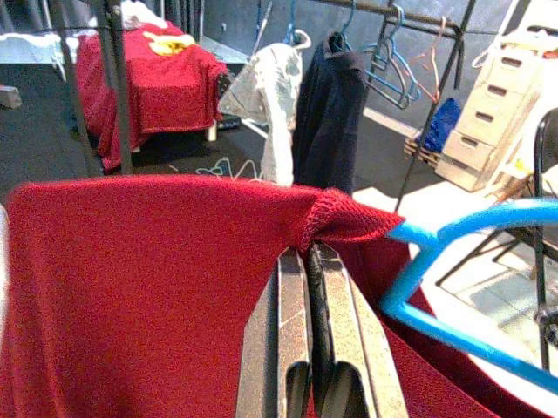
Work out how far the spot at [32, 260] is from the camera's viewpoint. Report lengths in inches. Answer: roughly 6.1 in
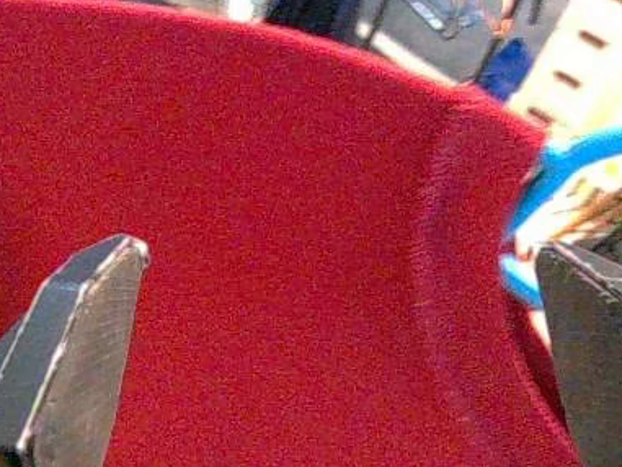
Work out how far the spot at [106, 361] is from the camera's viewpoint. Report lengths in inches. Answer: roughly 3.6 in
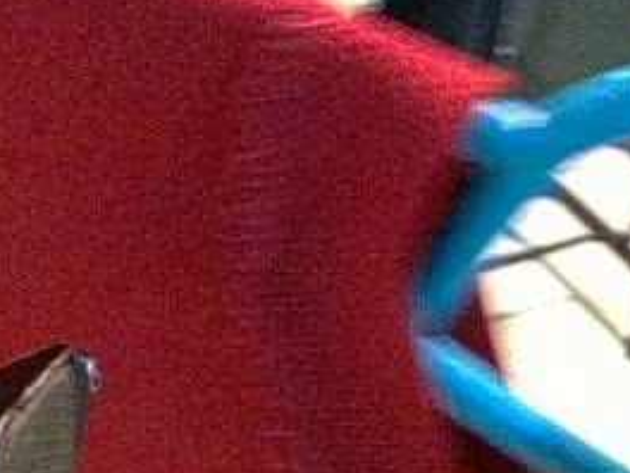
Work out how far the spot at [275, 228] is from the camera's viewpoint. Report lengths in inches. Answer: roughly 4.2 in
